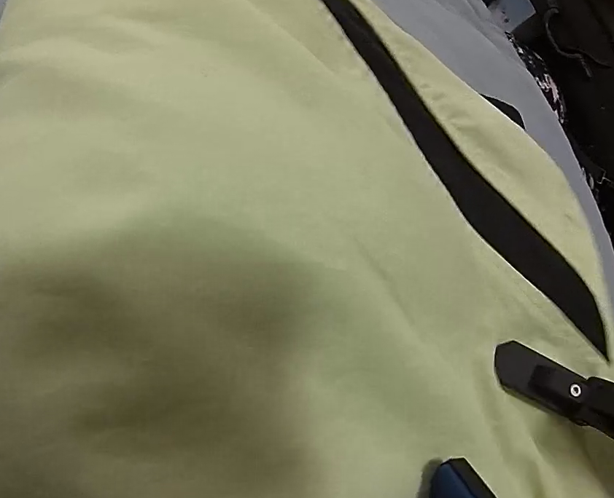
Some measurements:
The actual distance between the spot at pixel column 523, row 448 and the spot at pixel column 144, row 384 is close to 0.14 m.
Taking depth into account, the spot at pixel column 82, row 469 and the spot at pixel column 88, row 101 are 0.07 m apart.
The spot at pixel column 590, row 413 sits 0.14 m from the camera.
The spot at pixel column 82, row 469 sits 0.06 m from the camera.
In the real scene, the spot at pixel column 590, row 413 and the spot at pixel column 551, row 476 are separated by 0.03 m, point to point.
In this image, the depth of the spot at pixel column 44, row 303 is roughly 0.06 m.
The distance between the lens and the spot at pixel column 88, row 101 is 0.08 m.
